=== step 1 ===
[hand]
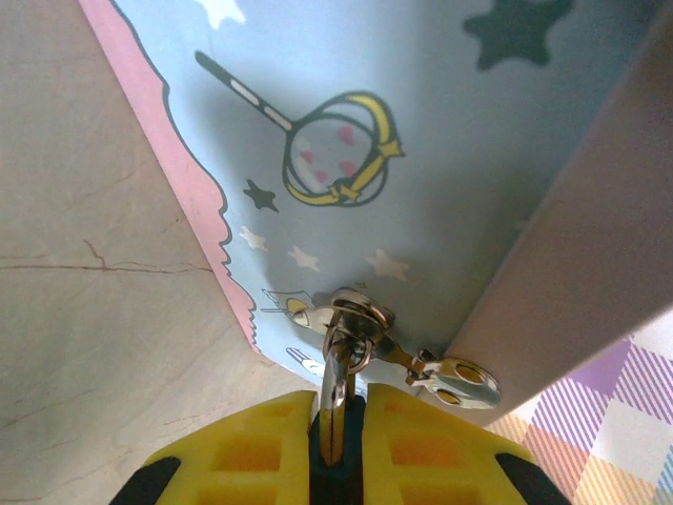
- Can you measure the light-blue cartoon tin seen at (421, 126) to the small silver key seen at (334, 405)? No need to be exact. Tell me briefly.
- 49 millimetres
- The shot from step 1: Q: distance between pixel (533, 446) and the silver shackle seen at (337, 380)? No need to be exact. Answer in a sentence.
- It comes to 678 millimetres.
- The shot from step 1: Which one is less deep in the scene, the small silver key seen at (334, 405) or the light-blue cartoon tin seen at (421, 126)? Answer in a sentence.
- It's the light-blue cartoon tin.
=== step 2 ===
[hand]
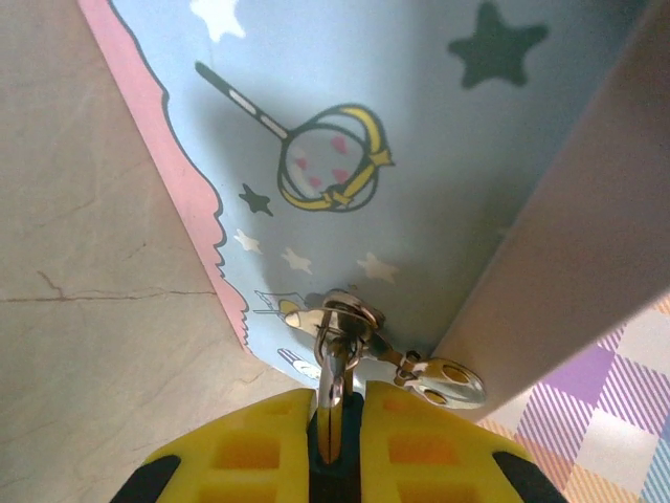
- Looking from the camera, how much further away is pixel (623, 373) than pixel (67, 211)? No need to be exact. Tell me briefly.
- 554 millimetres behind.
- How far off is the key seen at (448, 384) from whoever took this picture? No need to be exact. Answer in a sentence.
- Its depth is about 79 millimetres.
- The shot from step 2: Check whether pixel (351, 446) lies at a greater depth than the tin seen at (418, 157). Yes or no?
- Yes.
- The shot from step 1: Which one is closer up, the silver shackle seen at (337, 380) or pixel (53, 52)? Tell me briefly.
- Pixel (53, 52), I think.
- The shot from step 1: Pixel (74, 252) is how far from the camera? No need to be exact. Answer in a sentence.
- The depth is 66 millimetres.
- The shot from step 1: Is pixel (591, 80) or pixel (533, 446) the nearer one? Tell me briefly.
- Pixel (591, 80), it seems.
